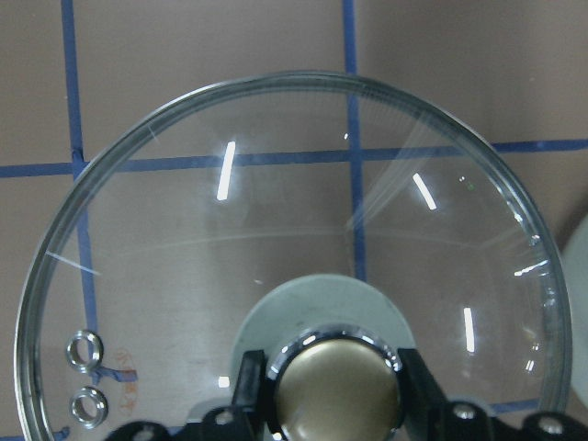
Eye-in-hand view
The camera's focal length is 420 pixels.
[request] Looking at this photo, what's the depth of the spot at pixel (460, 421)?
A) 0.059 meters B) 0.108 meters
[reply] B
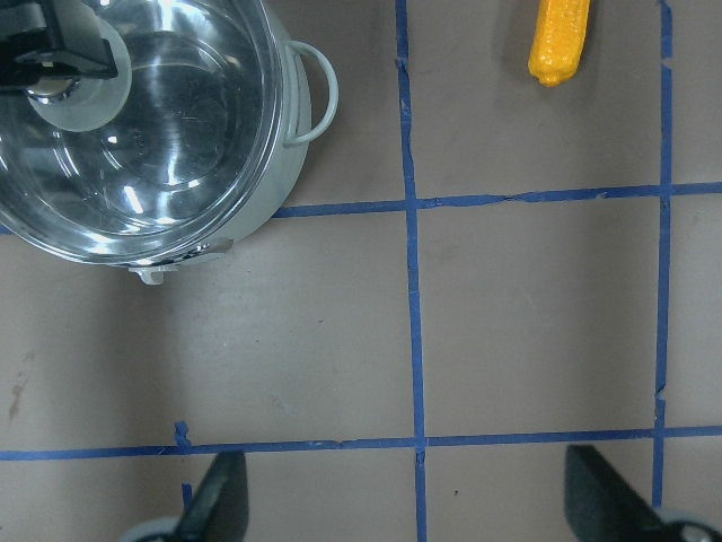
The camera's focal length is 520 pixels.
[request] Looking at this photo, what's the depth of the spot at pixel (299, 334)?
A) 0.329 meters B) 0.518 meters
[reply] B
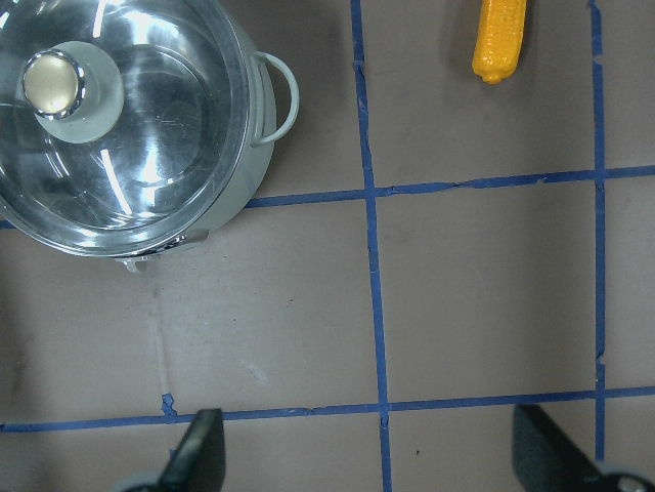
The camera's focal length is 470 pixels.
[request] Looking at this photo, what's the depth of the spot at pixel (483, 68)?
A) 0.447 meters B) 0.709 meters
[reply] A
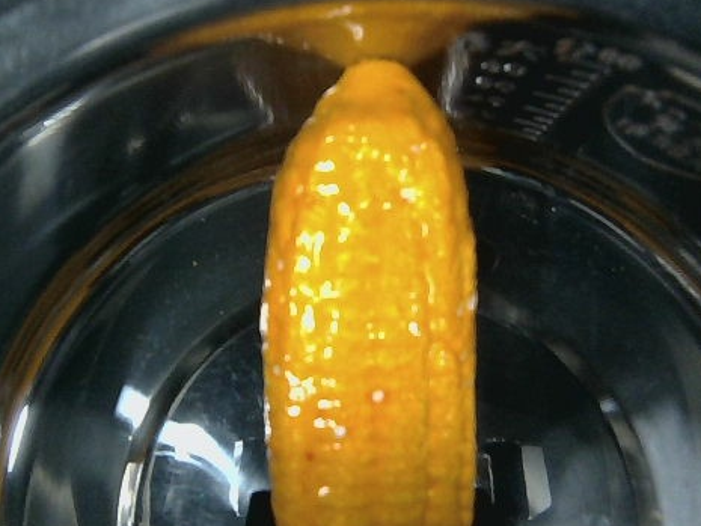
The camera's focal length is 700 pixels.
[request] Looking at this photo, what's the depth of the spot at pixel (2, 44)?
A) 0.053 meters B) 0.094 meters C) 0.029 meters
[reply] B
